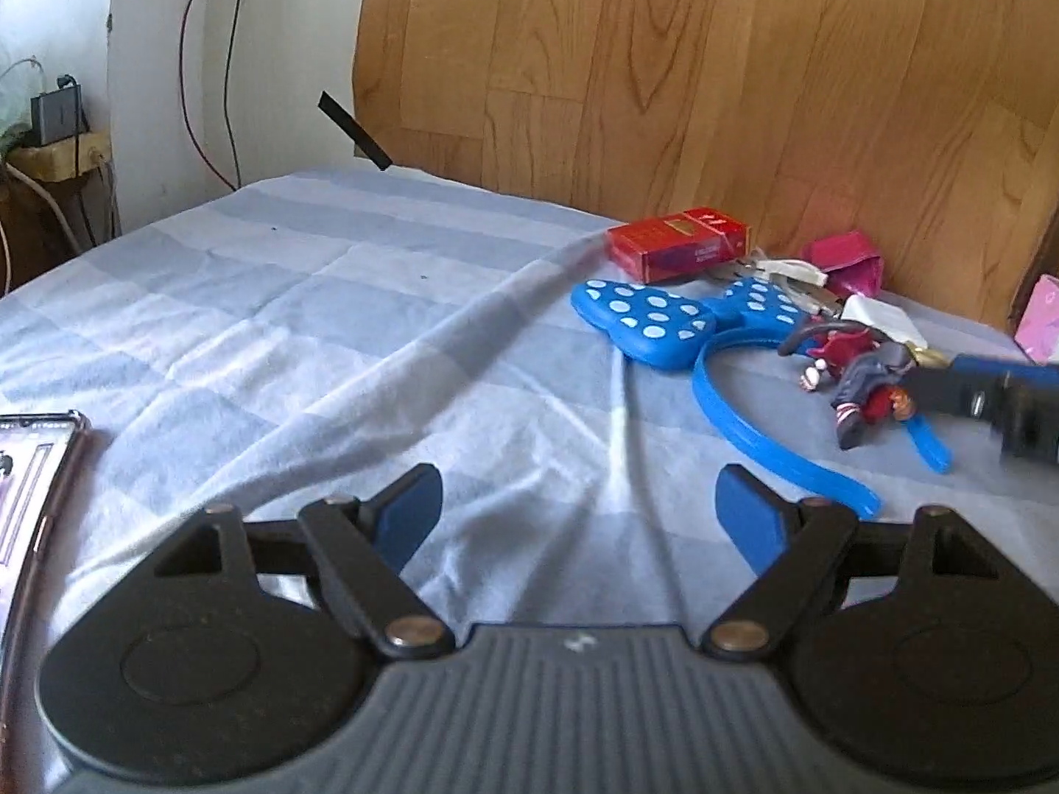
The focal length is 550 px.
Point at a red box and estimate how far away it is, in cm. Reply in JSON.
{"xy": [678, 241], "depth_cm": 35.3}
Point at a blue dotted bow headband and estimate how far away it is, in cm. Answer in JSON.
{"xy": [666, 320], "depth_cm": 27.1}
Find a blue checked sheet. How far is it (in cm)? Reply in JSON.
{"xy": [331, 328], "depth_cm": 25.0}
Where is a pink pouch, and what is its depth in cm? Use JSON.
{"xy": [846, 262], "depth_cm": 38.3}
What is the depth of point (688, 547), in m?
0.17
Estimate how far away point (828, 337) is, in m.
0.25
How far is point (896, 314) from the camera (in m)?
0.32
